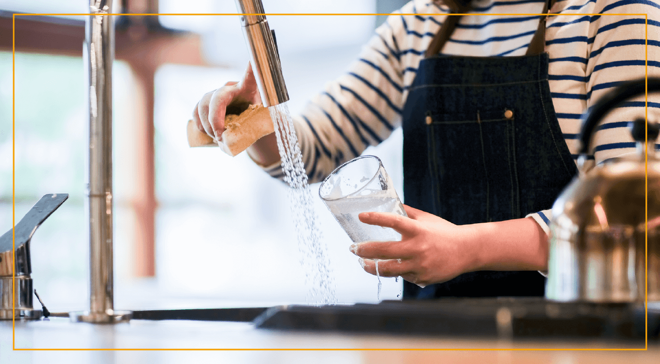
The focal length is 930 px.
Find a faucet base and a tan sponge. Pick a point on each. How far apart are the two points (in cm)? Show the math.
Faucet base: pixel (101, 317), depth ~ 97.4 cm
Tan sponge: pixel (236, 130), depth ~ 102.7 cm
Gap in the image plane ~ 23.9 cm
Depth gap = 102.7 - 97.4 = 5.3 cm
Straight-line distance = sqrt(gap in the image plane**2 + depth gap**2) = sqrt(23.9**2 + 5.3**2) = 24.5 cm
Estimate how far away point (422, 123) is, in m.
1.355
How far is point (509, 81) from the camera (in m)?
1.300
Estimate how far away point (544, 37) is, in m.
1.270
